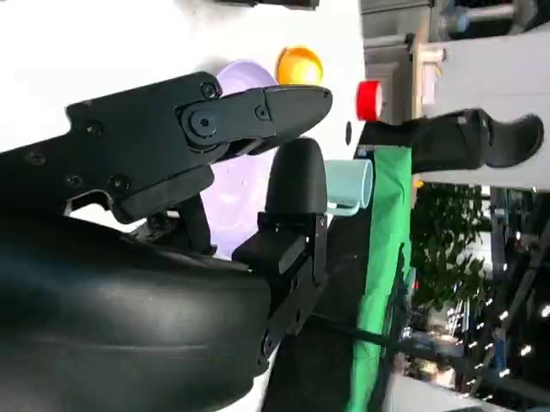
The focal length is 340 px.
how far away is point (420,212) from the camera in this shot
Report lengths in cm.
415.2
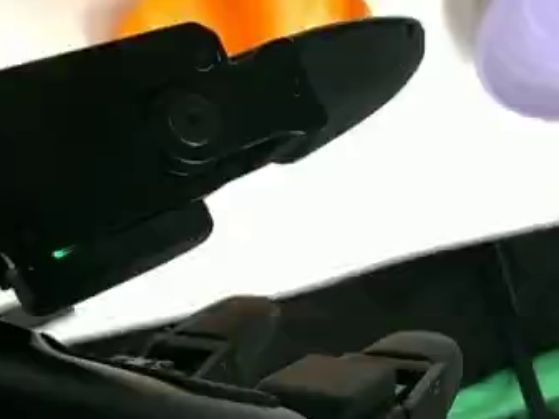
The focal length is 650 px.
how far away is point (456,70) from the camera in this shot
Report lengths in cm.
32.6
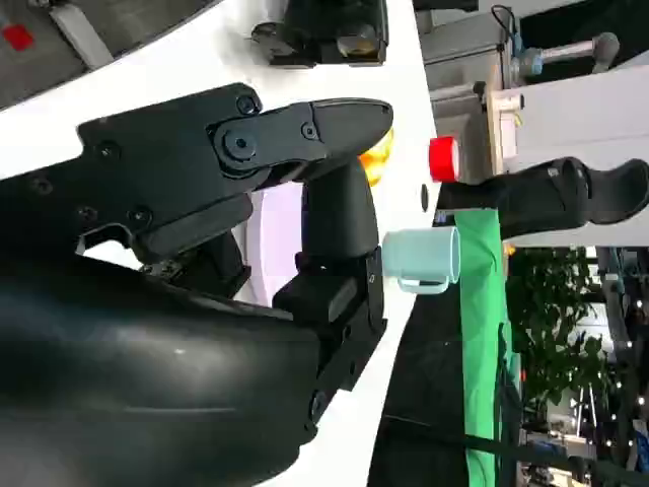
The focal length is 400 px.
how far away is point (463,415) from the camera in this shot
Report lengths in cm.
81.2
